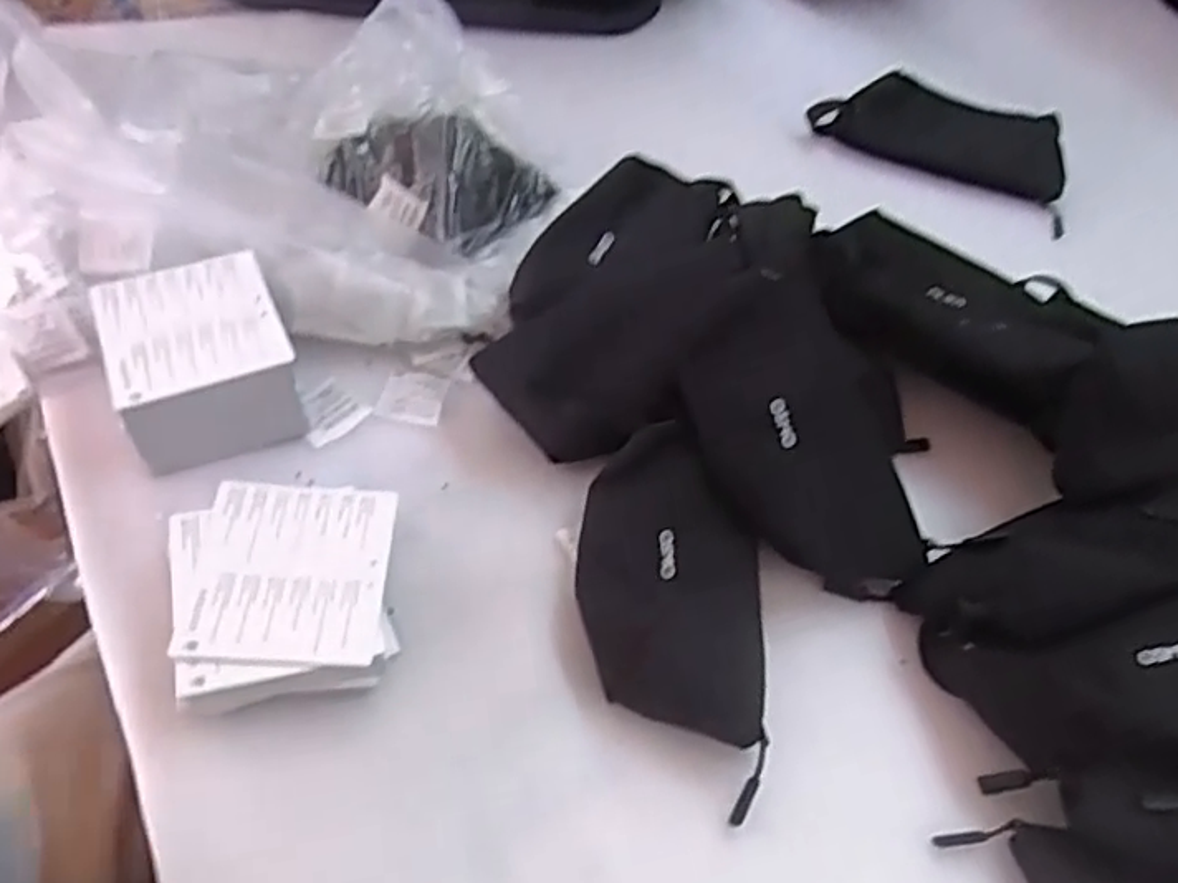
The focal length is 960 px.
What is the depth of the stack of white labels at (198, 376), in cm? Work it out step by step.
Opposite edges: (177, 266), (222, 459)
True size ≈ 11.2 cm
Apparent size = √((222 - 177)² + (459 - 266)²) = 198 px
Depth = focal length · true size / apparent size = 960 · 11.2 / 198 = 54.3 cm
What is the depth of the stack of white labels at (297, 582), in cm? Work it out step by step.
Opposite edges: (168, 646), (400, 646)
True size ≈ 11.4 cm
Apparent size = 400 - 168 = 232 px
Depth = focal length · true size / apparent size = 960 · 11.4 / 232 = 47.2 cm
